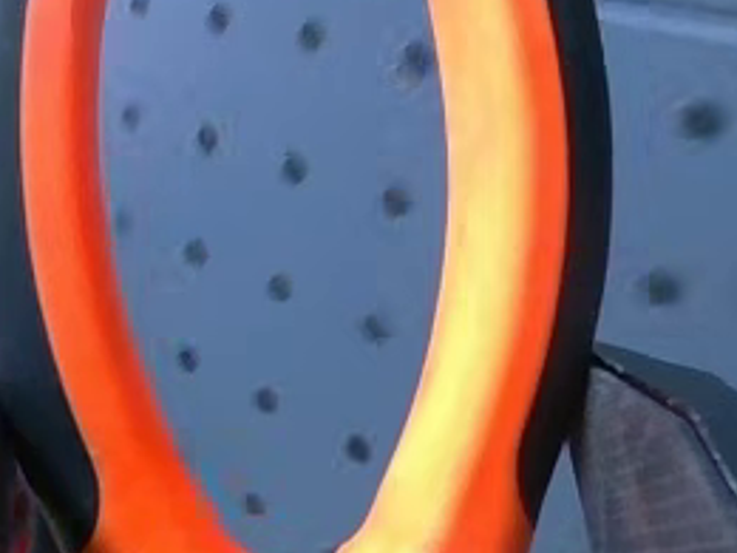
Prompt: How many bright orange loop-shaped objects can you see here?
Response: There is just one, and it's partly cut off by the photo's edges.

Prompt: Where along the depth axis is the point at (386, 506), counting from the camera? A rough figure will do.
Response: ~9 cm

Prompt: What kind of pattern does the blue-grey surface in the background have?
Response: It has rows of small, dark, round spots that look like holes.

Prompt: how far away is the point at (673, 100) from the point at (29, 387)
A rough figure will do.
Response: ~11 cm

Prompt: Roughly how far is the point seen at (111, 321) from the point at (500, 219) in the actual scene? A rough figure will do.
Response: ~3 cm

Prompt: What's the z-distance of the point seen at (111, 321) from the camera? A rough figure will do.
Response: ~9 cm

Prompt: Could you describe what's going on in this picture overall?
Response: A curved orange object with black outer edges fills much of the view, catching a bright yellowish sheen on its right side. Behind it is a blue-grey surface dotted with dark spots. A dark grey, angular piece pokes in at the lower right.

